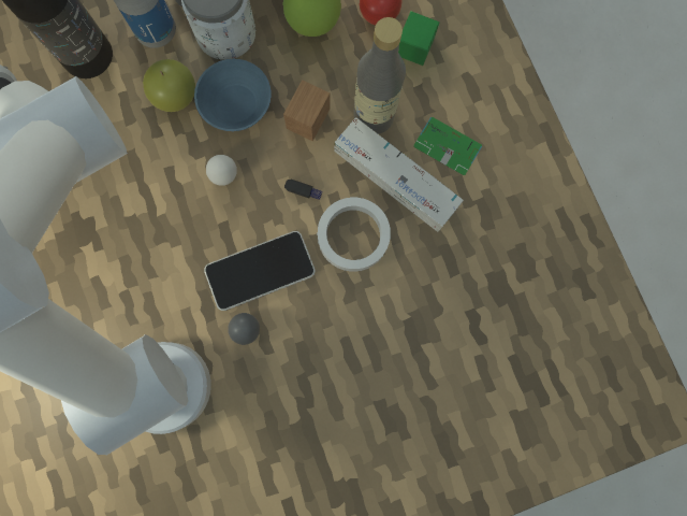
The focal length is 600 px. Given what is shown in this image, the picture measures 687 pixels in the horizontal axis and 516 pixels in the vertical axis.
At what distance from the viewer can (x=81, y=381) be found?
529 millimetres

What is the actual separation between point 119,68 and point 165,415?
0.534 m

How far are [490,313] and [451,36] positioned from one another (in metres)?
0.416

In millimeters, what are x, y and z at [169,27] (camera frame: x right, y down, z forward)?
(-255, -335, 867)

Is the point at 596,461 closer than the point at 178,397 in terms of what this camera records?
No

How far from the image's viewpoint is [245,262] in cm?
83.0

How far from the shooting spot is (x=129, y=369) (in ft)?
1.945

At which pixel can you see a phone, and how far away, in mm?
(259, 270), 829 mm

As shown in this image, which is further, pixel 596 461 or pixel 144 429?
pixel 596 461

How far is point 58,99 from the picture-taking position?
1.903 ft

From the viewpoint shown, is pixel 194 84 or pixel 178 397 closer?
pixel 178 397

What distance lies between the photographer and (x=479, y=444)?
80.4 cm

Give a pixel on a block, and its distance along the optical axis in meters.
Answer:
(307, 110), 0.820 meters

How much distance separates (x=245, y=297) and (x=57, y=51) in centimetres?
41.7

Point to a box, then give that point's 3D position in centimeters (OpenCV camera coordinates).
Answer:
[397,174], at (7.4, -11.4, 82.4)

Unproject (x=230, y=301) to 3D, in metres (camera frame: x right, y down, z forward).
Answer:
(-0.156, 0.060, 0.821)

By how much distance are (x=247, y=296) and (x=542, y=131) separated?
487mm

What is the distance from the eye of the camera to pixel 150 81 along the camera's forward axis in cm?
81.4

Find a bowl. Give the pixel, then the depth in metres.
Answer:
[232, 95], 0.874 metres

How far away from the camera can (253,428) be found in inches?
31.58

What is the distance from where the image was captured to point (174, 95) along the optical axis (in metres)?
0.818
